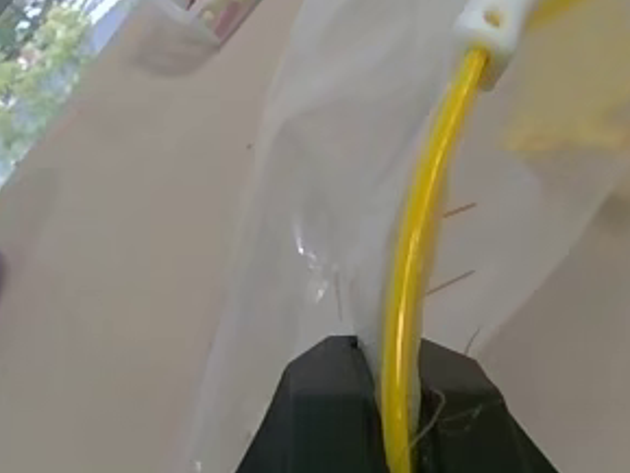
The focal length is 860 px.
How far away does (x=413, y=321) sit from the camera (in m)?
0.077

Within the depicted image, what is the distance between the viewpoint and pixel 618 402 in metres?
0.166

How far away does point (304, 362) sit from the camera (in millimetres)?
81

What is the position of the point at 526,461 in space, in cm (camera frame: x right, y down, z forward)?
(1.7, 1.8, 6.9)

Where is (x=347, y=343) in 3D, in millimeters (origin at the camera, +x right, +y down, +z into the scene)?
(3, 11, 85)

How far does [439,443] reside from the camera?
0.070 metres

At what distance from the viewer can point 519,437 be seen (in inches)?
2.80

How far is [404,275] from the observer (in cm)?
7.8

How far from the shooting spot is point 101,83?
610mm

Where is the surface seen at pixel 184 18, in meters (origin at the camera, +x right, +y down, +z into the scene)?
(-0.075, -0.125, 0.501)

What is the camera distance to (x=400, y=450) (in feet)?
0.231

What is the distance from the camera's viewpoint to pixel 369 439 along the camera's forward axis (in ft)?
0.228
